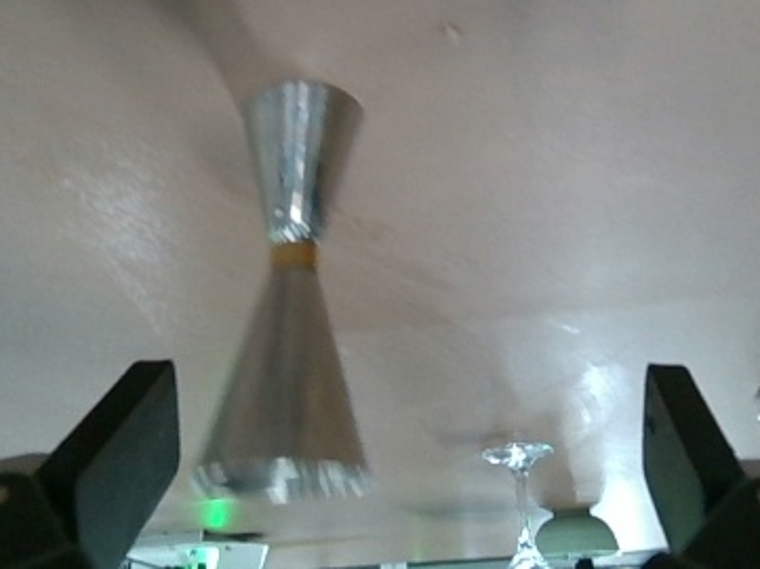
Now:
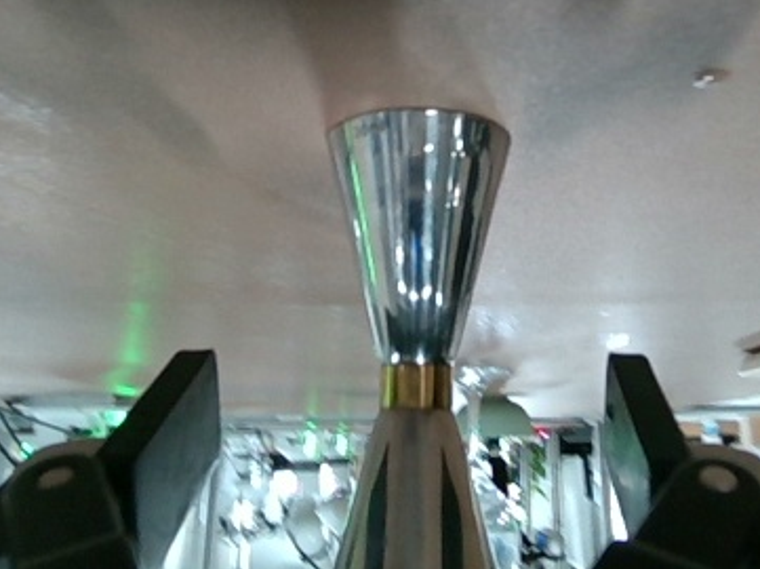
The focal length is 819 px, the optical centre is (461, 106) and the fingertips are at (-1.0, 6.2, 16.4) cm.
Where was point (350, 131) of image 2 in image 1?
[252, 105]
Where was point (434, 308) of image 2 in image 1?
[298, 207]
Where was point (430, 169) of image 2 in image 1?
[292, 116]
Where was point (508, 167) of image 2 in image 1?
[368, 132]
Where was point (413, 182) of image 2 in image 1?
[284, 127]
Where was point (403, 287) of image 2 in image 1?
[280, 199]
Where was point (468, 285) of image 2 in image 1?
[334, 198]
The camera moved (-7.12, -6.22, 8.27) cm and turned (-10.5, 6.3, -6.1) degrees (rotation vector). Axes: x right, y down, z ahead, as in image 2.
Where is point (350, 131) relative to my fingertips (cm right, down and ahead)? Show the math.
In image 1: (252, 105)
Lens distortion: small
With the camera's turn undone = (252, 105) rotated by (10.5, -6.3, 6.1) degrees = (157, -78)
Parallax in y = -78 − 131 = -209 px
Pixels from centre = -78 − 106 = -184 px
Depth = (focal length × move down − pixels from centre × move ahead) ÷ parallax = (819 × (-6.22) − (-184) × 8.27) ÷ (-209) = (-5094.18 − (-1521.68)) ÷ (-209) = -3572.5 ÷ (-209) = 17.1 cm
Right of the camera = (x − centre x) × depth ÷ focal length = (350 − 461) × 17.1 ÷ 819 = -2.3 cm
Down from the camera = (y − centre y) × depth ÷ focal length = (131 − 106) × 17.1 ÷ 819 = 0.5 cm
From the fingertips = (right, down, depth) − fingertips = (-2.3, 0.5, 17.1) − (-1.0, 6.2, 16.4) = (-1.3, -5.7, 0.7) cm
If I closed now, would that point be between the fingertips? no
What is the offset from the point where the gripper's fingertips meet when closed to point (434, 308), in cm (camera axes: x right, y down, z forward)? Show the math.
In image 1: (298, 207)
Lens distortion: small
With the camera's turn undone = (298, 207) rotated by (10.5, -6.3, 6.1) degrees = (201, 34)
Parallax in y = 34 − 308 = -274 px
Pixels from centre = 34 − 106 = -72 px
Depth = (focal length × move down − pixels from centre × move ahead) ÷ parallax = (819 × (-6.22) − (-72) × 8.27) ÷ (-274) = (-5094.18 − (-595.44)) ÷ (-274) = -4498.74 ÷ (-274) = 16.4 cm
Right of the camera = (x − centre x) × depth ÷ focal length = (434 − 461) × 16.4 ÷ 819 = -0.5 cm
Down from the camera = (y − centre y) × depth ÷ focal length = (308 − 106) × 16.4 ÷ 819 = 4.0 cm
From the fingertips = (right, down, depth) − fingertips = (-0.5, 4.0, 16.4) − (-1.0, 6.2, 16.4) = (0.5, -2.2, 0.0) cm
If I closed now, would that point be between the fingertips? no
